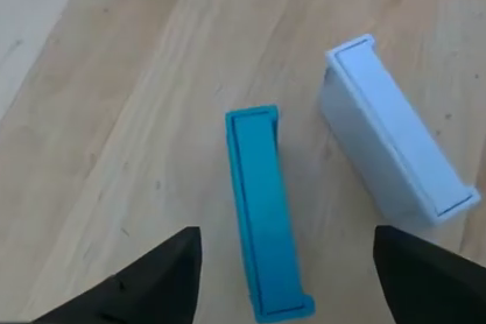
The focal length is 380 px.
Question: In OpenGL-style texture coordinates with v = 0 at the bottom of the image, which has the greater v, the cyan bar at (266, 216) or the pale blue bar at (396, 150)?
Answer: the pale blue bar

Question: A vertical line sweeps across the photo from right to left. Which does it reach last, the cyan bar at (266, 216) or the pale blue bar at (396, 150)?
Answer: the cyan bar

Question: After mirroring the image horizontally, which of the two has the smaller x coordinate, the pale blue bar at (396, 150) or the cyan bar at (266, 216)?
Answer: the pale blue bar

Question: In pixel coordinates where y counts downward from the top row, which of the pale blue bar at (396, 150) or the cyan bar at (266, 216) has the larger y value?
Answer: the cyan bar

